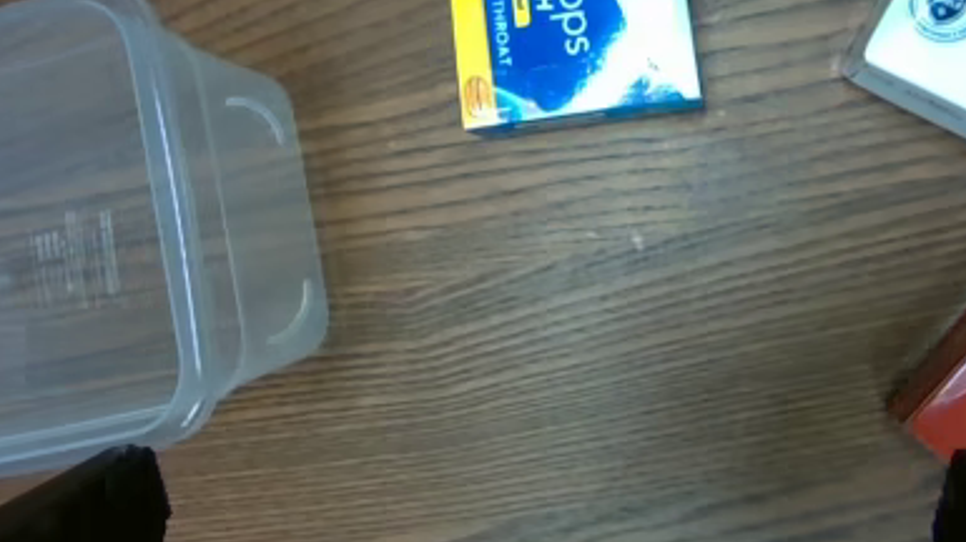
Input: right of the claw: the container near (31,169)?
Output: No
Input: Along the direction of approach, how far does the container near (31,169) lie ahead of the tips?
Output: 246 mm
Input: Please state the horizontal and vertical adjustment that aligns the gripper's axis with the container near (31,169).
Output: Left 220 mm; down 63 mm
